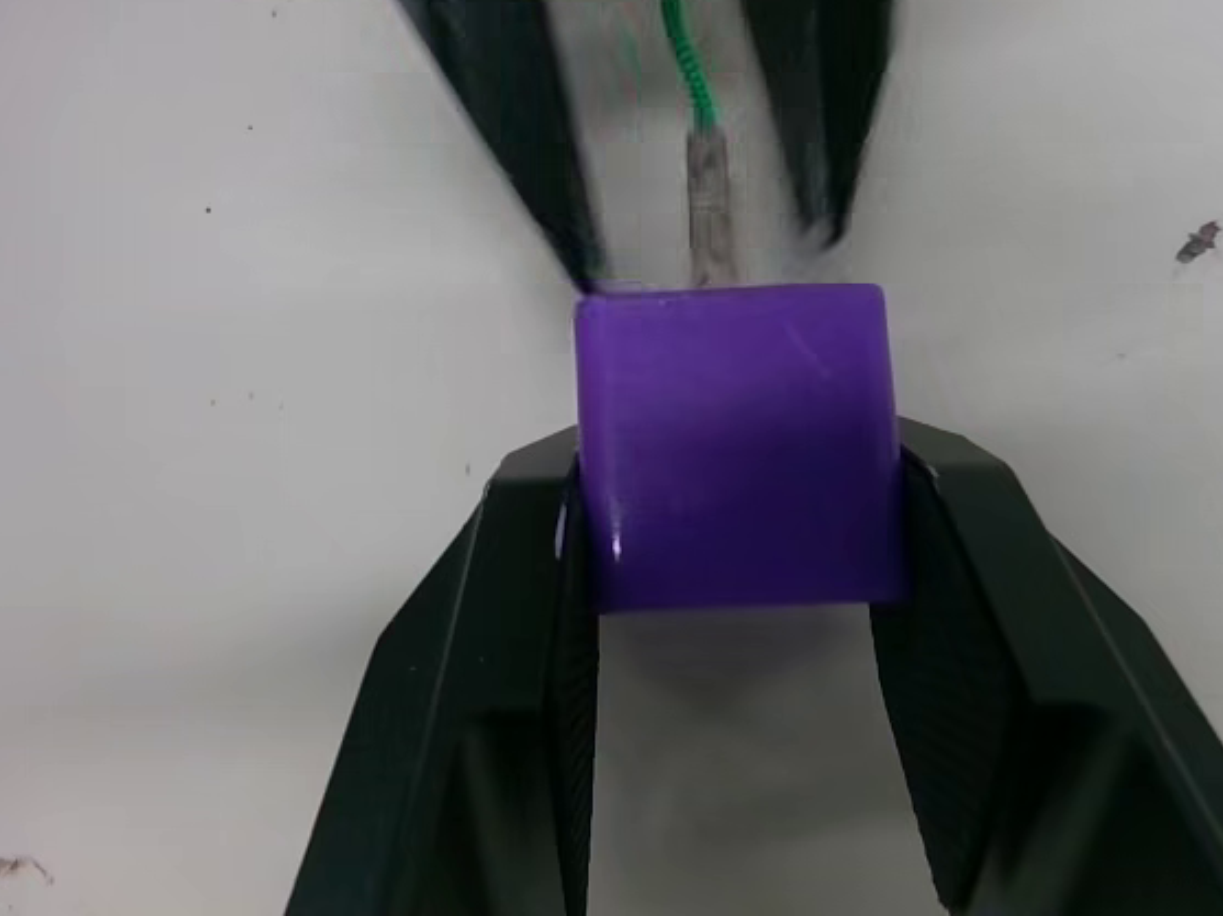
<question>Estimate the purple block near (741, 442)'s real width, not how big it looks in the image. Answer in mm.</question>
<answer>29 millimeters</answer>
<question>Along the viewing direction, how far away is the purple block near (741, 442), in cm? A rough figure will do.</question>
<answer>8 centimeters</answer>
